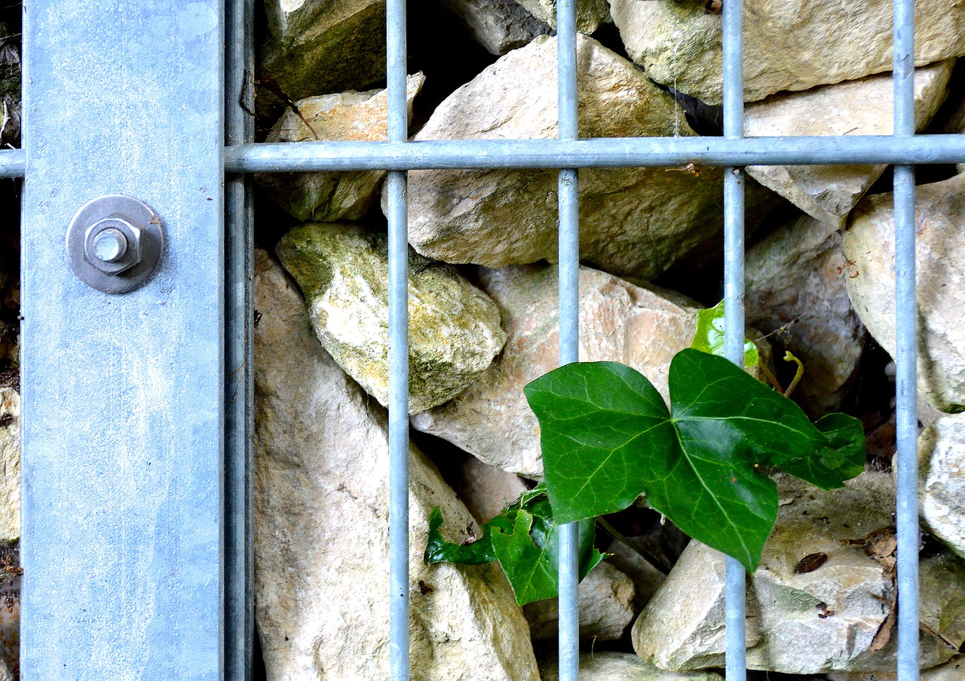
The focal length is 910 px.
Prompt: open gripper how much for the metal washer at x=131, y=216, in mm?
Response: 28

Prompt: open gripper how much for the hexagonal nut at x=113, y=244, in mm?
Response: 16

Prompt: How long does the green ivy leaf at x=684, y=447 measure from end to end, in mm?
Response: 90

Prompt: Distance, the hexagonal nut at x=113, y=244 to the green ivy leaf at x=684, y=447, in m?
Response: 0.17

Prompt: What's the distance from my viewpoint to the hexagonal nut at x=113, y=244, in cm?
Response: 25

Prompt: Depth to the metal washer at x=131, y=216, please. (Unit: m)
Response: 0.26

